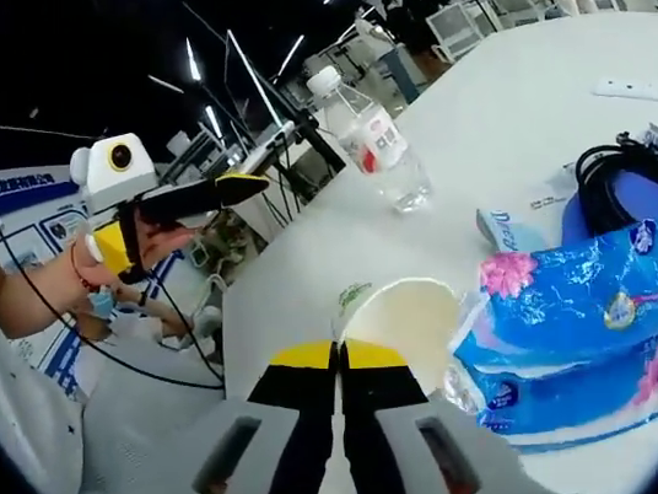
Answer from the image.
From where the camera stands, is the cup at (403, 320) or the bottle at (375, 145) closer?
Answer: The nearer one is the cup.
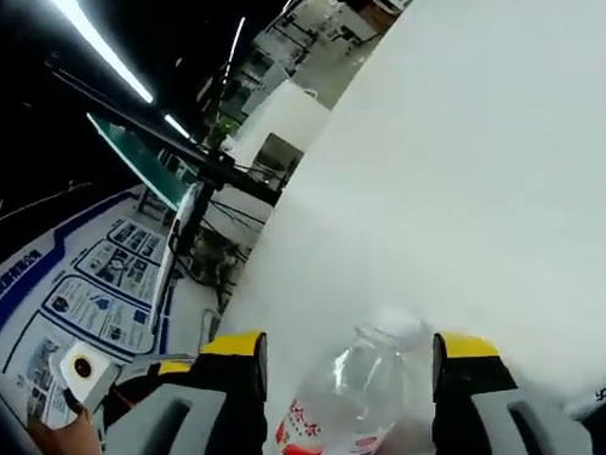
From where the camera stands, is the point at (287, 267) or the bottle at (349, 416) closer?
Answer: The nearer one is the bottle at (349, 416).
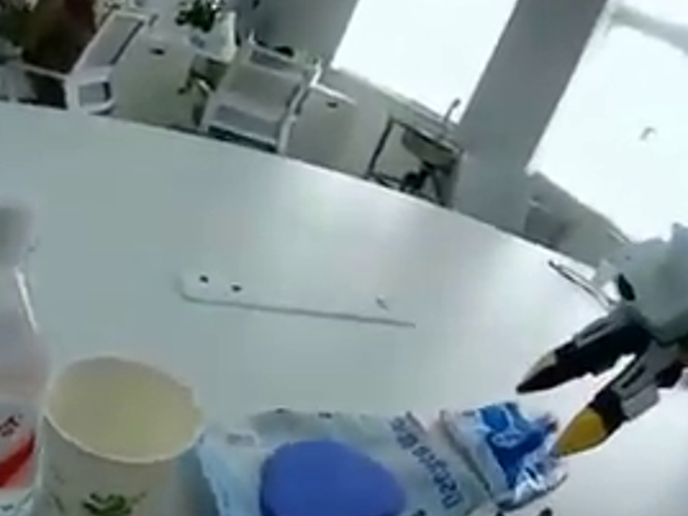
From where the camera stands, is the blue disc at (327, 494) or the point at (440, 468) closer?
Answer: The nearer one is the blue disc at (327, 494).
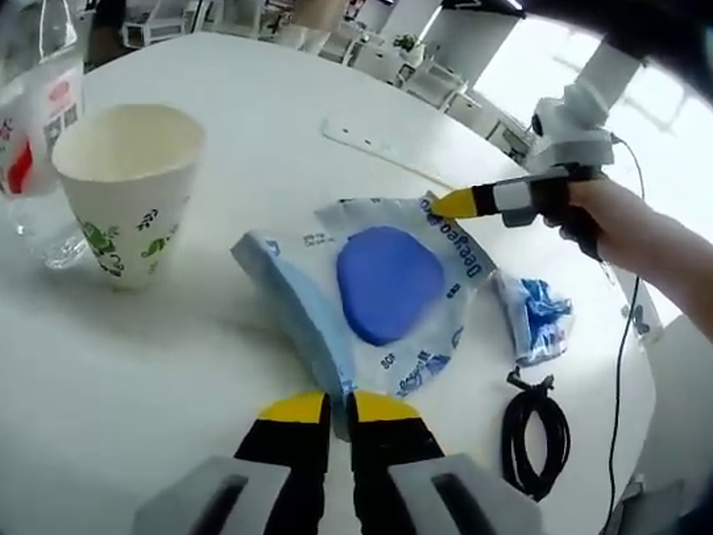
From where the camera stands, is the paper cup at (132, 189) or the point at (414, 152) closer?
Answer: The nearer one is the paper cup at (132, 189).
